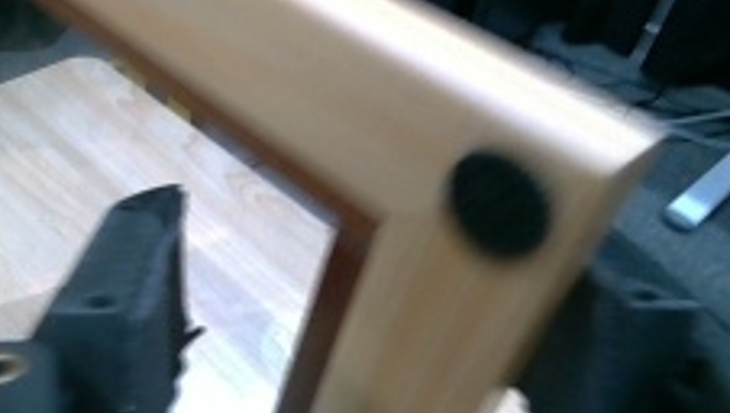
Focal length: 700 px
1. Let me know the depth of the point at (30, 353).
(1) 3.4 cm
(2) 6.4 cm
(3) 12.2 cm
(2) 6.4 cm
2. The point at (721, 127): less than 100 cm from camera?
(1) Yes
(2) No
(2) No
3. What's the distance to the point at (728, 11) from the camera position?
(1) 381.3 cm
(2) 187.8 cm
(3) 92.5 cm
(2) 187.8 cm
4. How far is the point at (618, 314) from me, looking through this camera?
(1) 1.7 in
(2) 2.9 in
(2) 2.9 in
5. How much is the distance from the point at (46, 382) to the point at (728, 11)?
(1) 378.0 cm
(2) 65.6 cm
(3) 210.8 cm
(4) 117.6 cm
(3) 210.8 cm
